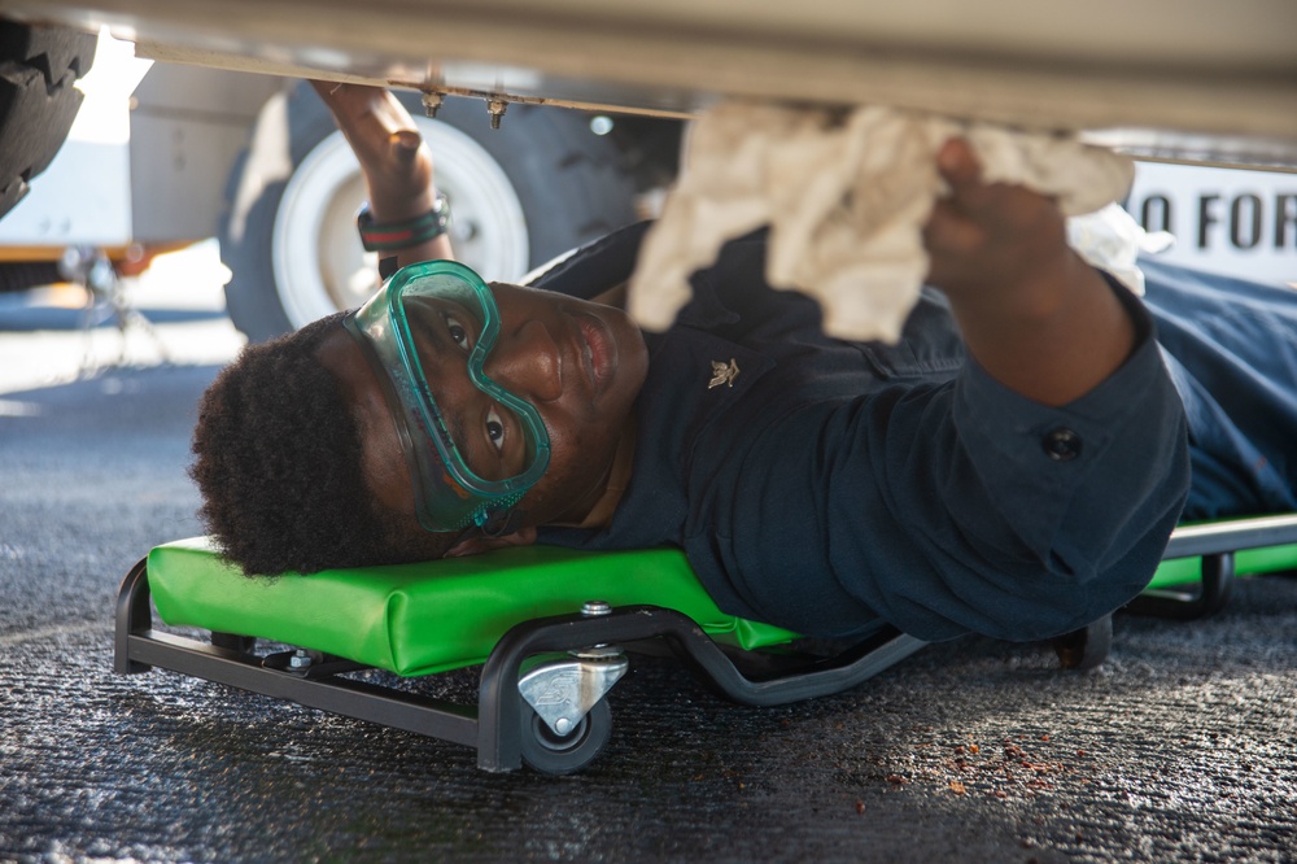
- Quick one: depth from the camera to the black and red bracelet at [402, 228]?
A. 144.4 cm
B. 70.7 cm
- A. 144.4 cm
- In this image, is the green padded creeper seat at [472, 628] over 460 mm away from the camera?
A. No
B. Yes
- B. Yes
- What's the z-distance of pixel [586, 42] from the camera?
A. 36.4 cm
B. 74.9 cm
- B. 74.9 cm
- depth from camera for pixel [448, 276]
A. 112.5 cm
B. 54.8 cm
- A. 112.5 cm
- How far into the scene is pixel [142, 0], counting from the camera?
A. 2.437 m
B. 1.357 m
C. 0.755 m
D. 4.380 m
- C. 0.755 m
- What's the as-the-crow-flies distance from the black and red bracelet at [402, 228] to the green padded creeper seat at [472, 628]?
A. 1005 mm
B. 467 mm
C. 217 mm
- B. 467 mm
